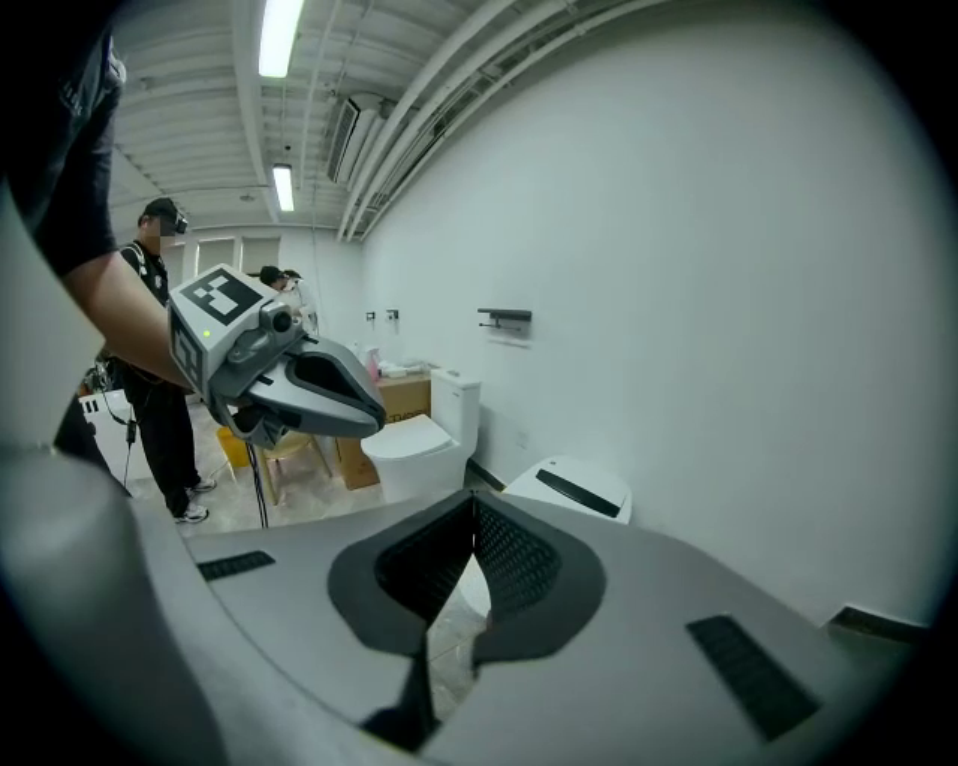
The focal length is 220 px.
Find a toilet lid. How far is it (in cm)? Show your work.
Location: (410, 437)
Edge pixels: (365, 452), (441, 428)
Span in pixels = √((441 − 365)² + (452 − 428)²) = 80 px
Physical span ≈ 42.6 cm
Distance = focal length × physical span / span in pixels = 220 × 42.6 / 80 = 117.2 cm
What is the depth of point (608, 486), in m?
0.684
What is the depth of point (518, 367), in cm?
115.0
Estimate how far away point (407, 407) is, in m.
1.385
